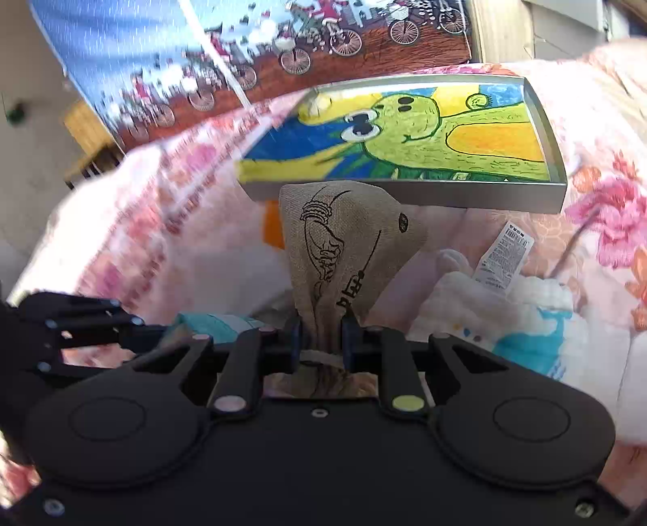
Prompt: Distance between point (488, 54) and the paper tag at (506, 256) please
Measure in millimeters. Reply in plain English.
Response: Between point (488, 54) and the paper tag at (506, 256), the distance is 977 mm.

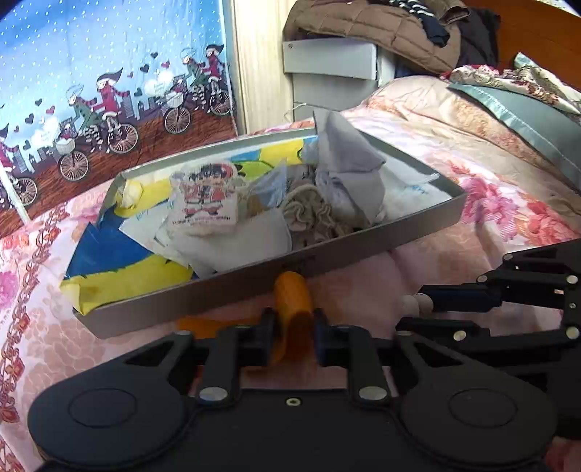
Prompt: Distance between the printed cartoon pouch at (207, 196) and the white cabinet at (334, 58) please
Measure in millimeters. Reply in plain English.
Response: Between the printed cartoon pouch at (207, 196) and the white cabinet at (334, 58), the distance is 787 mm.

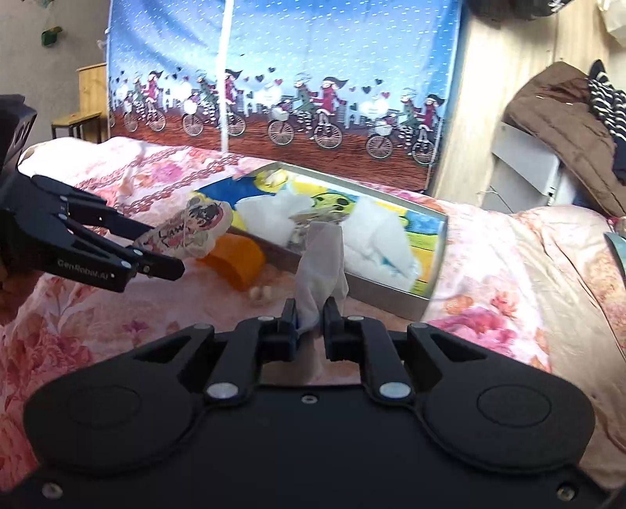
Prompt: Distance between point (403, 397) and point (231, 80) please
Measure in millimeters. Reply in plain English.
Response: Between point (403, 397) and point (231, 80), the distance is 1051 mm.

